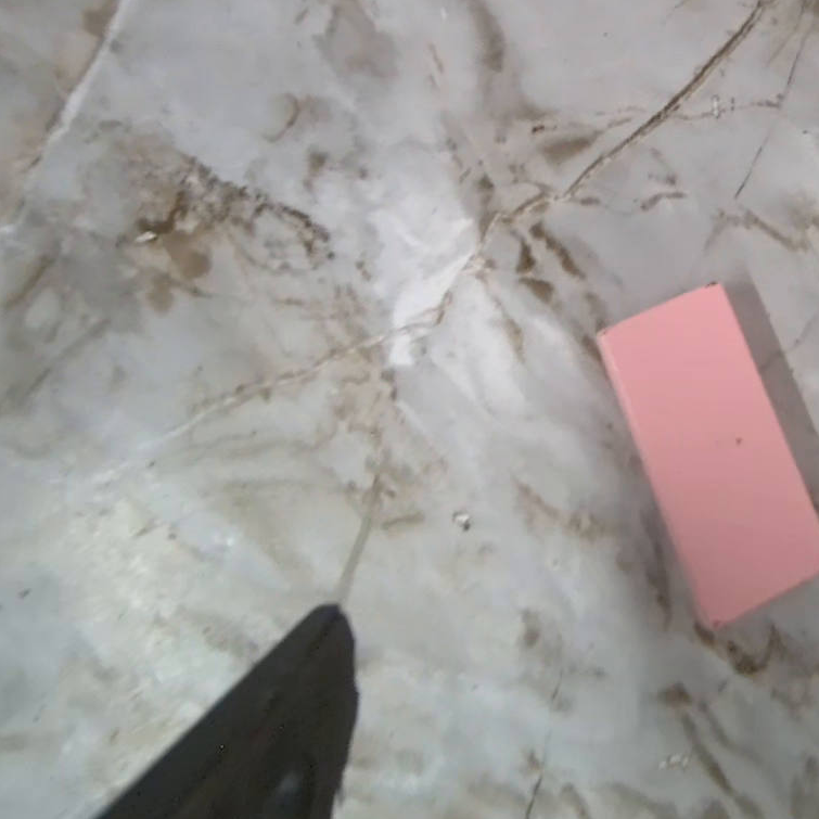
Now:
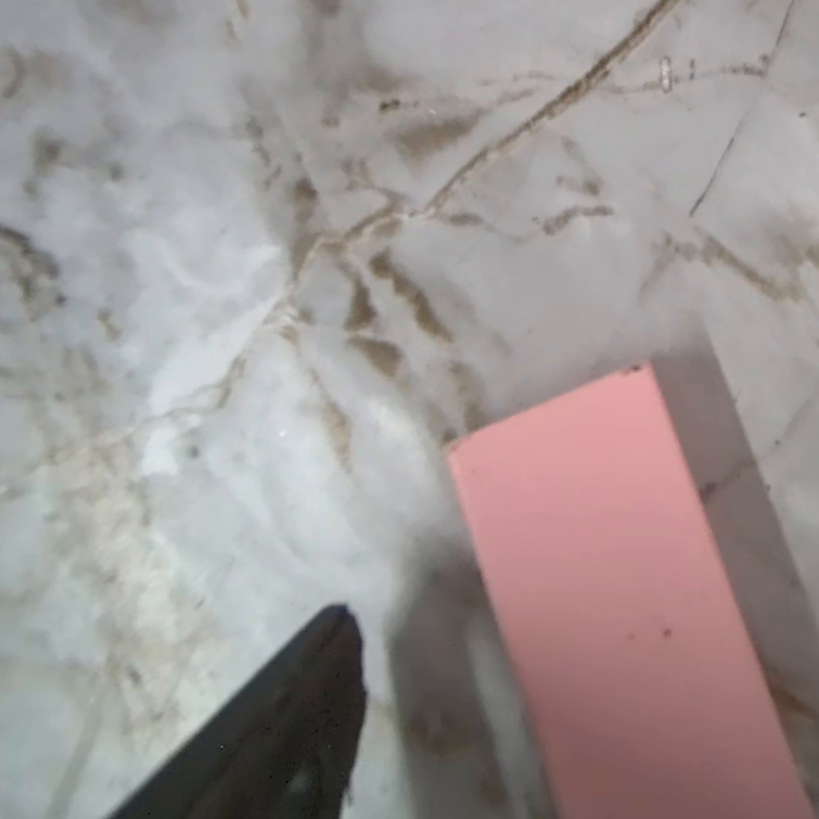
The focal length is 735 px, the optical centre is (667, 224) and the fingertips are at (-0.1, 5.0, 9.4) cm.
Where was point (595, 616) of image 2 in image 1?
[694, 433]
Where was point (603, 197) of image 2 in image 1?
[678, 186]
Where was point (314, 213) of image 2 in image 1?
[492, 198]
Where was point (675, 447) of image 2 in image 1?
[739, 333]
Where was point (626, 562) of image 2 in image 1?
[712, 403]
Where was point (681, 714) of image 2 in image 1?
[749, 494]
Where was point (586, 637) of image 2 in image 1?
[690, 442]
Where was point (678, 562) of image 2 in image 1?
[744, 403]
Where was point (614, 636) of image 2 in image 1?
[707, 442]
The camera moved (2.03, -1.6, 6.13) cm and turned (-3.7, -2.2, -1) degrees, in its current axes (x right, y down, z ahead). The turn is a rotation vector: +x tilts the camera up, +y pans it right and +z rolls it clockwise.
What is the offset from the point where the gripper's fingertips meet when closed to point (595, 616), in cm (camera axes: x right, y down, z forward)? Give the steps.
Match in image 1: (694, 433)
Lens distortion: small
Corrected for the turn = (694, 433) rotated by (3.7, 2.2, 1) degrees = (718, 384)
Shift in y = 384 − 616 = -232 px
Pixels from centre = 384 − 224 = 160 px
Depth = (focal length × move down − pixels from centre × move ahead) / shift = (735 × (-1.6) − 160 × 6.13) / (-232) = (-1176 − 980.8) / (-232) = -2156.8 / (-232) = 9.3 cm
Right of the camera ≈ -0.9 cm
Down from the camera ≈ 4.7 cm
Offset = (right, down, depth) − fingertips = (-0.9, 4.7, 9.3) − (-0.1, 5.0, 9.4) = (-0.8, -0.3, -0.1) cm
Would closing now pinch that exact spot? yes
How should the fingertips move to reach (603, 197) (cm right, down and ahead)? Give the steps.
Match in image 1: (678, 186)
Lens distortion: small
Corrected for the turn = (678, 186) rotated by (3.7, 2.2, 1) degrees = (707, 139)
Shift in x = 707 − 603 = 104 px
Pixels from centre = 707 − 667 = 40 px
Depth = (focal length × move right − pixels from centre × move ahead) / shift = (735 × 2.03 − 40 × 6.13) / 104 = (1492.05 − 245.2) / 104 = 1246.85 / 104 = 12.0 cm
Right of the camera = (x − centre x) × depth / focal length = (603 − 667) × 12.0 / 735 = -1.0 cm
Down from the camera = (y − centre y) × depth / focal length = (197 − 224) × 12.0 / 735 = -0.4 cm
Offset = (right, down, depth) − fingertips = (-1.0, -0.4, 12.0) − (-0.1, 5.0, 9.4) = (-0.9, -5.4, 2.6) cm
Would closing now pinch that exact spot? no
